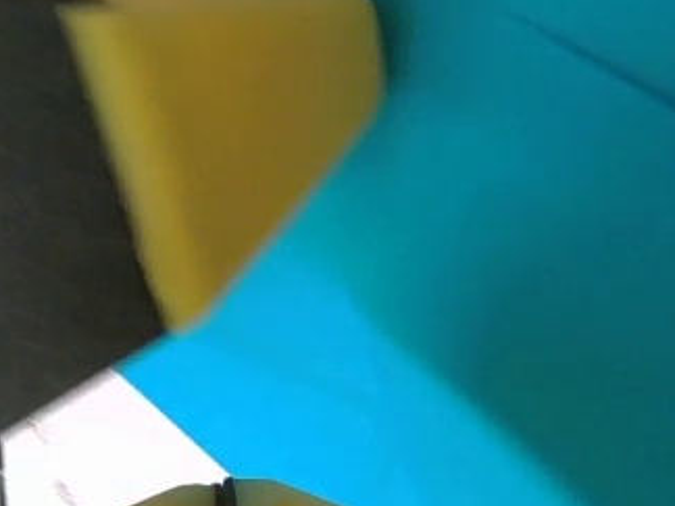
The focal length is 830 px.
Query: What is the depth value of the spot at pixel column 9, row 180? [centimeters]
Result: From the viewpoint of this photo, the spot at pixel column 9, row 180 is 7.1 centimeters away.
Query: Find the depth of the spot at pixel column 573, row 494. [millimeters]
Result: The spot at pixel column 573, row 494 has a depth from the camera of 110 millimeters.
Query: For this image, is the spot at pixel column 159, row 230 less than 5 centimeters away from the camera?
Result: nope
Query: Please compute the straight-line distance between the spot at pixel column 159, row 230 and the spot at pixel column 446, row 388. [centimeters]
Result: A string stretched from the spot at pixel column 159, row 230 to the spot at pixel column 446, row 388 would measure 5.4 centimeters.
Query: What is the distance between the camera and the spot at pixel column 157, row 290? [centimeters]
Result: From where the picture was taken, the spot at pixel column 157, row 290 is about 8.1 centimeters away.
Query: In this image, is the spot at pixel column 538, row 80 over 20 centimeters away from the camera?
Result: nope
